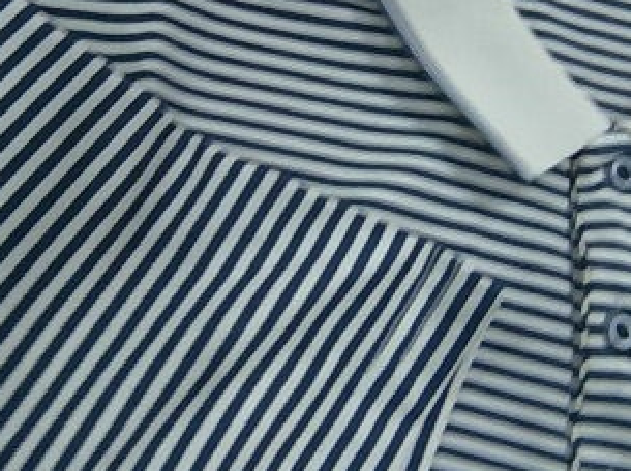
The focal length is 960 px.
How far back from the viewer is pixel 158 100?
26.3 centimetres

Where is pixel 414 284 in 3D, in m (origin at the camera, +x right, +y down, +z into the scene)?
(0.027, 0.013, 0.271)

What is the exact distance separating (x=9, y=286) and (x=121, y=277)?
1.13 inches

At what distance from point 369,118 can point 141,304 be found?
88 mm

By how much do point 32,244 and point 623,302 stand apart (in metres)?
0.166

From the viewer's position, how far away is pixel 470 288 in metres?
0.277

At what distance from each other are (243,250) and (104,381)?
5.0 centimetres

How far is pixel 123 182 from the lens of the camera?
0.256m

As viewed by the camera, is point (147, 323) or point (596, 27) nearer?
point (147, 323)

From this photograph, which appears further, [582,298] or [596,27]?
[596,27]

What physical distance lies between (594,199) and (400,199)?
6.0 centimetres

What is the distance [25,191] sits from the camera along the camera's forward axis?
24.7cm

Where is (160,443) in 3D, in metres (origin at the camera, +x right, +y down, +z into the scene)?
(-0.039, 0.052, 0.244)

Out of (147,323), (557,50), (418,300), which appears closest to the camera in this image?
(147,323)

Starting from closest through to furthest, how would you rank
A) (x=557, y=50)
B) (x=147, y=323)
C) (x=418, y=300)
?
(x=147, y=323), (x=418, y=300), (x=557, y=50)

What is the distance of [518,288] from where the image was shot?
28.4 cm

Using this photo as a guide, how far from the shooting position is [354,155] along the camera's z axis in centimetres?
28.1

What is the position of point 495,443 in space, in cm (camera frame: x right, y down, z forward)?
(4.8, 5.5, 27.0)

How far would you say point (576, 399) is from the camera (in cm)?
27.8

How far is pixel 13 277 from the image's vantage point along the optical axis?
0.242m

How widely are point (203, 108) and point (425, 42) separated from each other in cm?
7.0

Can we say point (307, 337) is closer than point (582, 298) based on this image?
Yes

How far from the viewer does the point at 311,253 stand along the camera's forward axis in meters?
0.265
